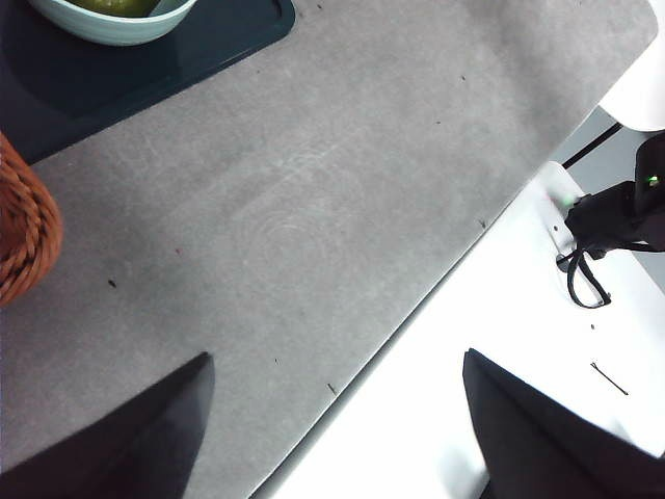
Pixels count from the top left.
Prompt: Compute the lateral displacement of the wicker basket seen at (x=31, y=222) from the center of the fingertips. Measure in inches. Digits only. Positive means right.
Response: -5.6

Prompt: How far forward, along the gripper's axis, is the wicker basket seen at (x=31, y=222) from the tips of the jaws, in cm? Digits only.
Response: 10.4

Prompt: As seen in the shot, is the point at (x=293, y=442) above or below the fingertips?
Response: below

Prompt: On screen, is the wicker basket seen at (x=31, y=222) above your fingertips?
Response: yes

